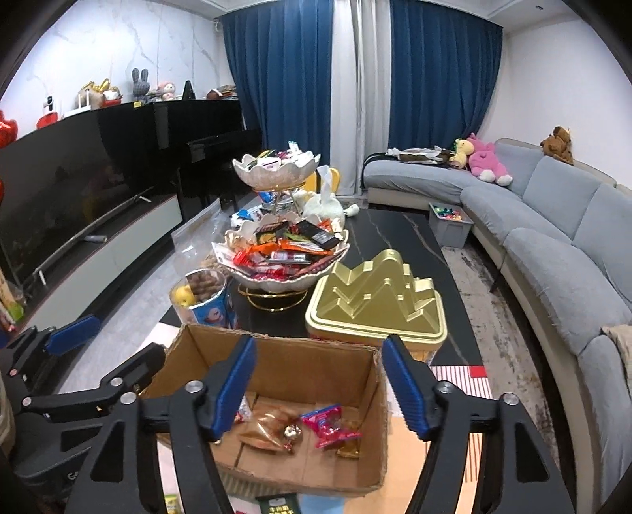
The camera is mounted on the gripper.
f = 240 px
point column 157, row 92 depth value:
1.177 metres
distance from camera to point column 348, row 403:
0.304 metres
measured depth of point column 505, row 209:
1.025 metres
